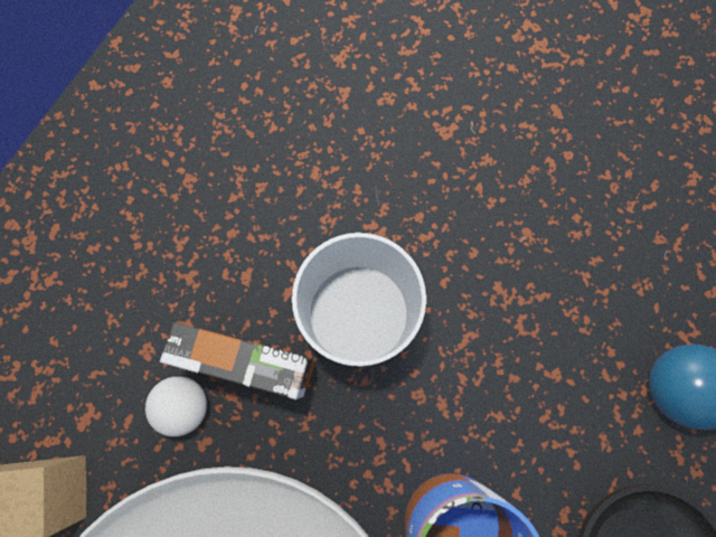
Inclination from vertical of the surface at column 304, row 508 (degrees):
46 degrees
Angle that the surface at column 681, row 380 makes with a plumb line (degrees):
42 degrees
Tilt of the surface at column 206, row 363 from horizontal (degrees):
0 degrees
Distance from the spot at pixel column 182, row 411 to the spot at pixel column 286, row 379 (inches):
3 inches
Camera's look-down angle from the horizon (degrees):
79 degrees
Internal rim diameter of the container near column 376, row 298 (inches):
3 inches
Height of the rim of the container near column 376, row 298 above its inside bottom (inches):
3 inches
